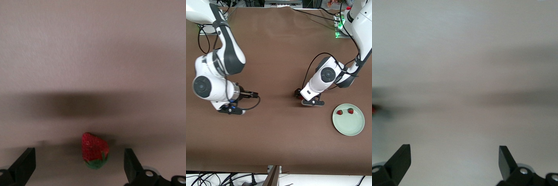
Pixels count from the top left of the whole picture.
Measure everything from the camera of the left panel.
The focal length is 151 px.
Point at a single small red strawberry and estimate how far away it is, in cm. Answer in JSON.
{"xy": [94, 150], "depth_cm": 15.1}
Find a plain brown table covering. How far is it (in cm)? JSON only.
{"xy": [88, 50], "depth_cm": 16.3}
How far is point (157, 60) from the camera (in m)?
0.177
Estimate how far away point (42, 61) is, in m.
0.157
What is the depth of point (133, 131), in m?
0.182
